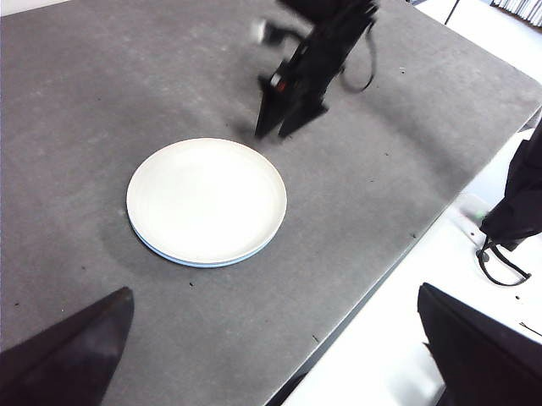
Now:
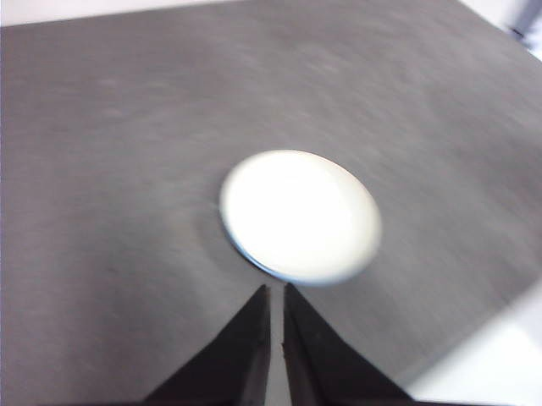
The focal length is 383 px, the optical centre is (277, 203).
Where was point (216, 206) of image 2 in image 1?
[123, 212]
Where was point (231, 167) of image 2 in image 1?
[134, 169]
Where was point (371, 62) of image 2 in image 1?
[262, 35]
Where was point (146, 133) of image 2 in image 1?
[30, 149]
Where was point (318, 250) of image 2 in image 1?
[236, 233]
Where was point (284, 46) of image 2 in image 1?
[170, 31]
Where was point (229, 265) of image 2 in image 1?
[145, 268]
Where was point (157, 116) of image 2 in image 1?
[39, 128]
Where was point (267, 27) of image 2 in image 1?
[148, 14]
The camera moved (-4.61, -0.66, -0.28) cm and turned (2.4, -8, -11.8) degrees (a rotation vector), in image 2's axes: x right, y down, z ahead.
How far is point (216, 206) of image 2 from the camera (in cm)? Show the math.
In image 1: (123, 212)
Lens distortion: small
Corrected for the turn = (123, 212) rotated by (-2.4, 8, 11.8) degrees = (182, 202)
Disparity in x = 182 - 216 = -34 px
Pixels from centre = 182 - 277 = -95 px
Depth = (focal length · move right - pixels from centre · move ahead) / disparity = (383 · (-4.61) - (-95) · (-0.28)) / (-34) = (-1765.63 - 26.6) / (-34) = -1792.23 / (-34) = 52.7 cm
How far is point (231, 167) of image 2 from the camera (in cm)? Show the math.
In image 1: (134, 169)
Lens distortion: small
Corrected for the turn = (134, 169) rotated by (-2.4, 8, 11.8) degrees = (200, 164)
Disparity in x = 200 - 231 = -31 px
Pixels from centre = 200 - 277 = -77 px
Depth = (focal length · move right - pixels from centre · move ahead) / disparity = (383 · (-4.61) - (-77) · (-0.28)) / (-31) = (-1765.63 - 21.56) / (-31) = -1787.19 / (-31) = 57.7 cm
